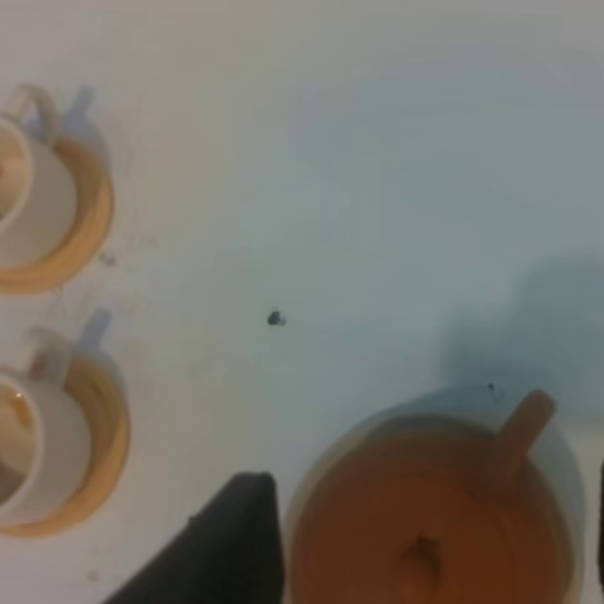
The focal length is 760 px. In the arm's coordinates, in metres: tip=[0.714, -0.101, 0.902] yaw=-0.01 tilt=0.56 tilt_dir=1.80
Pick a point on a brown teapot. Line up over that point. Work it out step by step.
Brown teapot: at (434, 515)
Spot straight below the gripper: (472, 458)
Offset right in the picture ≈ -0.012 m
Offset up in the picture ≈ -0.018 m
Picture right, in the arm's axes = (cos(yaw), sin(yaw)) = (cos(-0.01), sin(-0.01)) = (1.000, -0.010)
Picture up, in the arm's axes = (-sin(yaw), cos(yaw)) = (0.010, 1.000)
Move = offset right · picture right + offset up · picture up = -0.012 · (1.000, -0.010) + (-0.018) · (0.010, 1.000) = (-0.012, -0.018) m
Goal = tip + move = (0.714, -0.101) + (-0.012, -0.018) = (0.702, -0.119) m
Distance to move = √((-0.012)² + (-0.018)²) = 0.022 m
Lined up already (within 0.02 m)? 0.022 ≥ 0.02, so no
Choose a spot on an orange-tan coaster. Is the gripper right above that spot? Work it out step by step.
Orange-tan coaster: at (38, 277)
Spot straight below the gripper: (472, 458)
Offset right in the picture ≈ -0.181 m
Offset up in the picture ≈ 0.074 m
Picture right, in the arm's axes = (cos(yaw), sin(yaw)) = (cos(-0.01), sin(-0.01)) = (1.000, -0.010)
Picture up, in the arm's axes = (-sin(yaw), cos(yaw)) = (0.010, 1.000)
Move = offset right · picture right + offset up · picture up = -0.181 · (1.000, -0.010) + 0.074 · (0.010, 1.000) = (-0.180, 0.076) m
Goal = tip + move = (0.714, -0.101) + (-0.180, 0.076) = (0.534, -0.025) m
Distance to move = √((-0.180)² + 0.076²) = 0.195 m
Lined up (within 0.02 m)? 0.195 ≥ 0.02, so no
